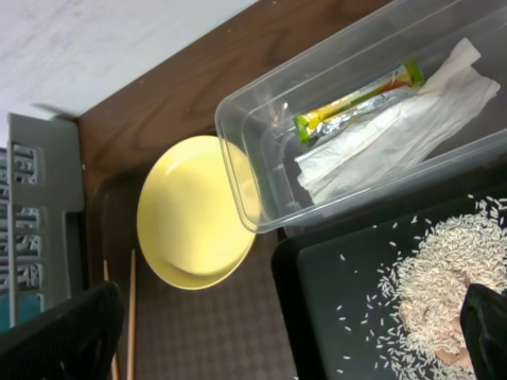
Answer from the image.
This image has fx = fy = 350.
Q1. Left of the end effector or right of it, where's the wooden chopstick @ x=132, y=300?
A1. left

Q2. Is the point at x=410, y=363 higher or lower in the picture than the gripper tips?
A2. Lower

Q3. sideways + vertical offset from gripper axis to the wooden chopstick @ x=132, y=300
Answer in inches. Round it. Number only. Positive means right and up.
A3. (-8, -10)

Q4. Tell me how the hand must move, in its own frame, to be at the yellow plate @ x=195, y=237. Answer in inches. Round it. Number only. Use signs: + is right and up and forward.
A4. (-5, -6, 12)

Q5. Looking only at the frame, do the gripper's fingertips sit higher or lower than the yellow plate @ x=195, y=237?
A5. Lower

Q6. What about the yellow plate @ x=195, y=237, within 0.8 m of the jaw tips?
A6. Yes

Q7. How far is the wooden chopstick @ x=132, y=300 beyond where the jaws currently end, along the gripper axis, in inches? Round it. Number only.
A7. 11

